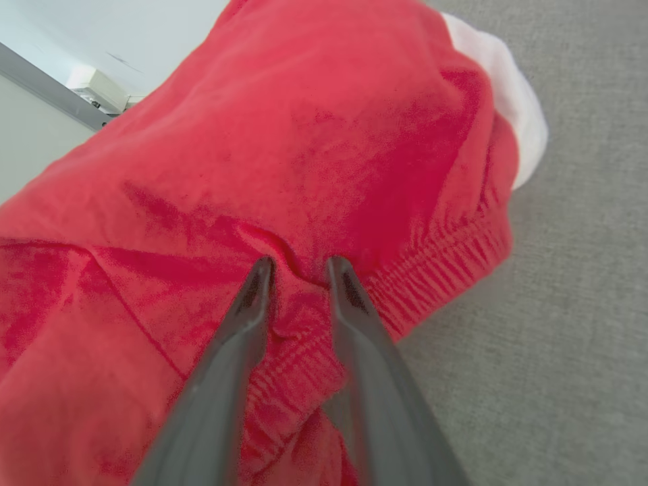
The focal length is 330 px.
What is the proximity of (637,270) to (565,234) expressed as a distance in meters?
0.022

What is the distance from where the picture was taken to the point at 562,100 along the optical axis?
0.133 meters

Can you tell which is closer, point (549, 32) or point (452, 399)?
point (452, 399)

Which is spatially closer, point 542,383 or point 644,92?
point 542,383

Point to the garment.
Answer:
[242,154]

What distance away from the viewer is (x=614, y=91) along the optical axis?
0.421ft

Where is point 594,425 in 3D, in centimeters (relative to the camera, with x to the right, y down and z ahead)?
(7.9, 5.4, 9.6)

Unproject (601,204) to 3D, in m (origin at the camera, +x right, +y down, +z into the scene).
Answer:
(0.094, -0.013, 0.116)

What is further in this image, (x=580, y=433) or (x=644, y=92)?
(x=644, y=92)

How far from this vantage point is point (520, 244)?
11.9cm

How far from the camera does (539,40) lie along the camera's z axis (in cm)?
14.6

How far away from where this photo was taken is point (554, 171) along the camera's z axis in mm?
124

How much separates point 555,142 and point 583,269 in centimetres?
4.9

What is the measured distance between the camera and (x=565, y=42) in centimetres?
14.2

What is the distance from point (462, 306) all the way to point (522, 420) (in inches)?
1.53

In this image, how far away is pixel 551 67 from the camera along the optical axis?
0.458 feet

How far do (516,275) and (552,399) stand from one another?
0.131 feet

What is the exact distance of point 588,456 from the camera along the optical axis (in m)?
0.094
